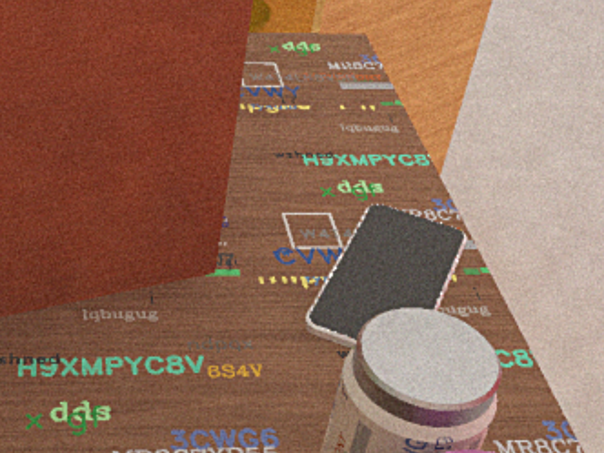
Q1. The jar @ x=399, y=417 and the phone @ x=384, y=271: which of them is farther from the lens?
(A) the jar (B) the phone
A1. B

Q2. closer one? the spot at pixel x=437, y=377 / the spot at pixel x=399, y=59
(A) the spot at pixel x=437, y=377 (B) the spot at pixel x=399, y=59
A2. A

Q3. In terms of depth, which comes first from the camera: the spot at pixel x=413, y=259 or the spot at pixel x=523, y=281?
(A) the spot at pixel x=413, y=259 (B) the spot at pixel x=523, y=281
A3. A

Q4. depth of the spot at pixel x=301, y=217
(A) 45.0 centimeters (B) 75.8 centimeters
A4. B

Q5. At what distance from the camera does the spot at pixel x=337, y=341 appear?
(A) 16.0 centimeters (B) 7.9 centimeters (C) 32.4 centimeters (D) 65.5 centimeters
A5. D

